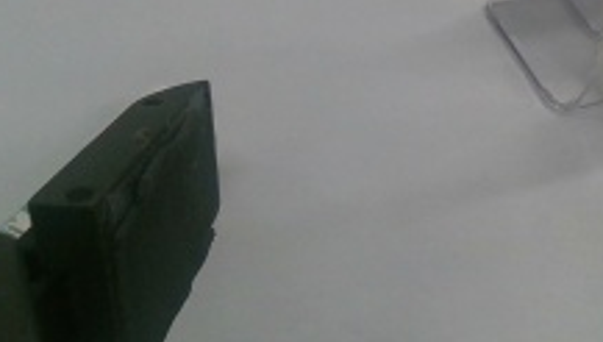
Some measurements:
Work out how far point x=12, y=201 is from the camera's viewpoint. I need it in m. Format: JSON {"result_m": 0.176}
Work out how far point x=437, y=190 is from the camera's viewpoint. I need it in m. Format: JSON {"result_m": 0.192}
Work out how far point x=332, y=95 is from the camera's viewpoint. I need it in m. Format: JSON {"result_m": 0.207}
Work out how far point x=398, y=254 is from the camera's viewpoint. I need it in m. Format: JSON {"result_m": 0.180}
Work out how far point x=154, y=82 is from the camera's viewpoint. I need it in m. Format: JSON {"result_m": 0.201}
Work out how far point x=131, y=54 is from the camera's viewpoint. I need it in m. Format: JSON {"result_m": 0.206}
